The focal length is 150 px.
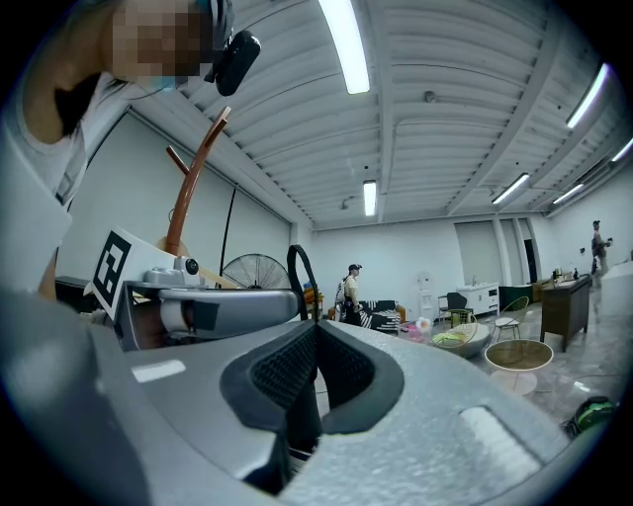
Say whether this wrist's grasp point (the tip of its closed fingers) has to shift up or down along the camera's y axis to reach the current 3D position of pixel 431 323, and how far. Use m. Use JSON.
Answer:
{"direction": "down", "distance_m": 1.336}

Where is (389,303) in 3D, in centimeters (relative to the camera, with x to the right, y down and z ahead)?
(170.1, 132.9, 321.3)

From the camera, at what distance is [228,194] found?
6.181 ft

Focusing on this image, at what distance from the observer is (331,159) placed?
1992mm

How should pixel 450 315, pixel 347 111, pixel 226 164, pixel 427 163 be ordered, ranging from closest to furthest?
pixel 347 111 → pixel 226 164 → pixel 427 163 → pixel 450 315

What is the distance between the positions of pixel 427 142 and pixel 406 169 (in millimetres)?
579

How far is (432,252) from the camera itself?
10.253 ft

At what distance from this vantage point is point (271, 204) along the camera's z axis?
268.3cm

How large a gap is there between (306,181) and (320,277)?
8.192 feet

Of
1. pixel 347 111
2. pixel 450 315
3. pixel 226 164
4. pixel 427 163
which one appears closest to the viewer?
pixel 347 111

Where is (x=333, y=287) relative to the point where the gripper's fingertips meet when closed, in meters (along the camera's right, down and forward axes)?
(0.441, 0.977, 3.713)

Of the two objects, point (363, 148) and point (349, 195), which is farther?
point (349, 195)

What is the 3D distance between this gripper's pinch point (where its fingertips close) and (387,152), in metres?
2.113

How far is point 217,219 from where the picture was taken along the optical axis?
1697 mm

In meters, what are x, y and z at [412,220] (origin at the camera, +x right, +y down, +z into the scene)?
(2.494, -0.702, 3.480)

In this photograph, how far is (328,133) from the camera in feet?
5.104

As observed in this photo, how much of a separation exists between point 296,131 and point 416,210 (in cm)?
333.9

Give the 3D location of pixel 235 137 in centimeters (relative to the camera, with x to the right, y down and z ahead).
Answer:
(-104.1, -141.0, 152.0)

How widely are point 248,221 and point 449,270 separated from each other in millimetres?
4408

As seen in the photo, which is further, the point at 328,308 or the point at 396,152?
the point at 328,308

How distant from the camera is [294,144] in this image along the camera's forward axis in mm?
1716

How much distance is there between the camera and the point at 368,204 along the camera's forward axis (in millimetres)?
2466

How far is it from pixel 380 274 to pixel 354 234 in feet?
4.087

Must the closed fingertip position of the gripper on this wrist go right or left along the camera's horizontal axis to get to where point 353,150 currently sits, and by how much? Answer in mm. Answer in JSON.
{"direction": "right", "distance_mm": 505}

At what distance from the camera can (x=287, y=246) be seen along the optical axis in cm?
333.4

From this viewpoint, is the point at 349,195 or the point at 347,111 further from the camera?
the point at 349,195

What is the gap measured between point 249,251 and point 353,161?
2092mm
